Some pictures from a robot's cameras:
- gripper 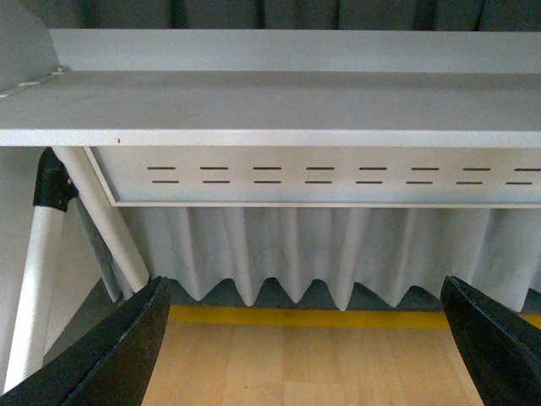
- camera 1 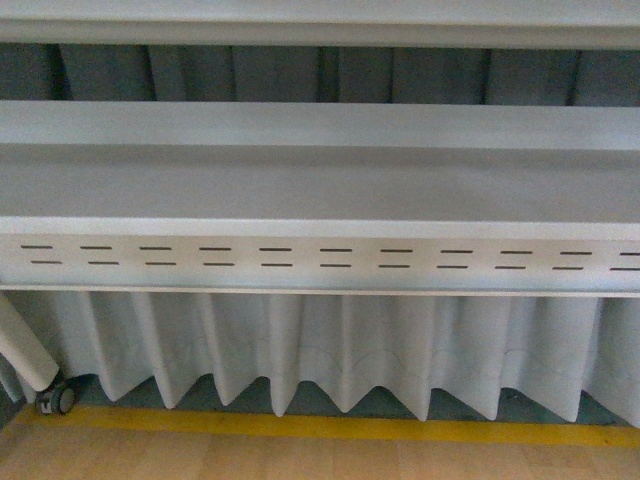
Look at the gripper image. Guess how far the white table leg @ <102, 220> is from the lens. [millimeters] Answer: Approximately 551 mm.
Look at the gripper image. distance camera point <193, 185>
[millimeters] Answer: Approximately 533 mm.
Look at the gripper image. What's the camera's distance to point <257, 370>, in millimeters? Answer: Approximately 702 mm.
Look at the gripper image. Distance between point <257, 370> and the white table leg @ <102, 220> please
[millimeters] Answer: Approximately 432 mm.
